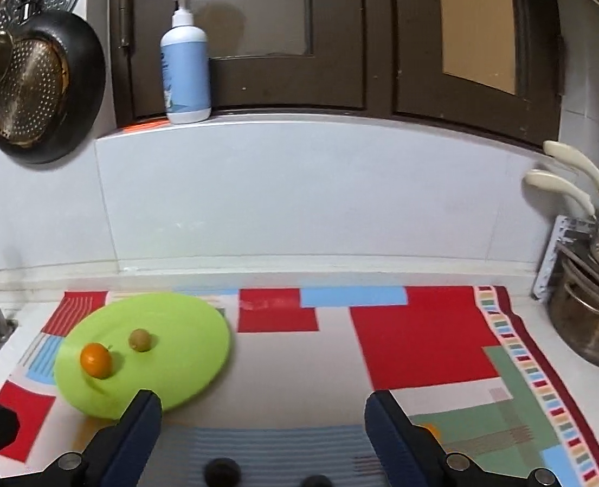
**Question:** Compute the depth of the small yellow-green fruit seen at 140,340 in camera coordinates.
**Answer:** 0.343 m

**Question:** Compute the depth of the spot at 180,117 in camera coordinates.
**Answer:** 0.384 m

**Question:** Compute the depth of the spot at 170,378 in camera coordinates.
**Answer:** 0.312 m

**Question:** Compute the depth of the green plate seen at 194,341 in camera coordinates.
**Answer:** 0.362 m

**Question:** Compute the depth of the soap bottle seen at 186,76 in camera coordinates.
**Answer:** 0.358 m

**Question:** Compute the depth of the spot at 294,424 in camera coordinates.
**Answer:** 0.277 m

